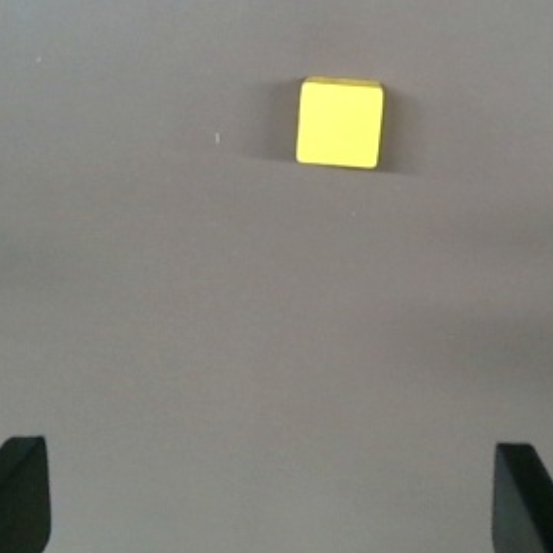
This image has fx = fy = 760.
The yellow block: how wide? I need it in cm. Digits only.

5.0

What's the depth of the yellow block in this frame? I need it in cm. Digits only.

45.9

